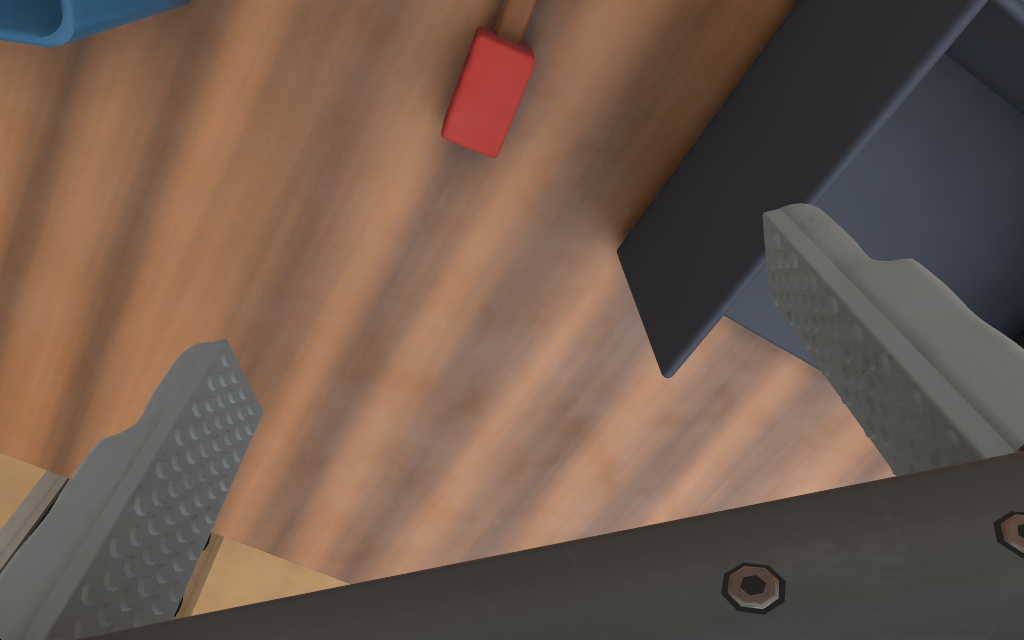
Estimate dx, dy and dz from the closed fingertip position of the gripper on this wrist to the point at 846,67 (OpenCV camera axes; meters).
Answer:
(0.099, -0.072, 0.058)

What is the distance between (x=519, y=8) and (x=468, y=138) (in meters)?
0.05

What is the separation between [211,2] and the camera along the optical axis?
0.26 m

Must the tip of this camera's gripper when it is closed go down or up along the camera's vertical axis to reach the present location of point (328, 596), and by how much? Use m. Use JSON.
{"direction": "down", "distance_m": 0.025}

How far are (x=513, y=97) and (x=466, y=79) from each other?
17mm

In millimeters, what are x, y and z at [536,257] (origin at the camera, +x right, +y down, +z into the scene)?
(10, -26, 312)

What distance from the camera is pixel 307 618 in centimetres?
6.5

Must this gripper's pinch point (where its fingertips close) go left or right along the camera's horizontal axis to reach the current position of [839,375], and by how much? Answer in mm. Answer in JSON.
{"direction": "right", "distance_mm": 56}

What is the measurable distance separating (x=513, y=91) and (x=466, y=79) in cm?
1.7

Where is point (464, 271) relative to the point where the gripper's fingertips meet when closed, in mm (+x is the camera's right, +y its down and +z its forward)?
(-17, -20, 162)

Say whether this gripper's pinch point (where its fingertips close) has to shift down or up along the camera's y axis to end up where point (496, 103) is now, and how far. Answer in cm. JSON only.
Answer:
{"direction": "up", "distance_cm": 7.5}

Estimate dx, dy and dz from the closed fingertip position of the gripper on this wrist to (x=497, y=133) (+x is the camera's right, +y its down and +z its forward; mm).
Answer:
(-2, -66, 109)

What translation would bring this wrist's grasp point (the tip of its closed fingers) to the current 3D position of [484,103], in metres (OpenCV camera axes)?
(-0.006, -0.075, 0.104)

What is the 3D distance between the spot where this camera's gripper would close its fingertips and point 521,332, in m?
0.18

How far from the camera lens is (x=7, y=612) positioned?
9.4cm

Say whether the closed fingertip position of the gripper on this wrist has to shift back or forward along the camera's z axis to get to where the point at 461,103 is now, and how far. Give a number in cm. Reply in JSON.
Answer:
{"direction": "forward", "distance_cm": 10.3}

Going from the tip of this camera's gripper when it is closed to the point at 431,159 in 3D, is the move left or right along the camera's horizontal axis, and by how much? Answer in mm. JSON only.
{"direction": "left", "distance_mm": 29}

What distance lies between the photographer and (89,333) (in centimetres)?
32.4

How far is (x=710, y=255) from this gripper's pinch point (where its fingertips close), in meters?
0.10

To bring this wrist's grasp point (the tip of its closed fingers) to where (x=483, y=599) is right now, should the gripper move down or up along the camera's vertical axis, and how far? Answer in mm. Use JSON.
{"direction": "down", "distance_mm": 24}
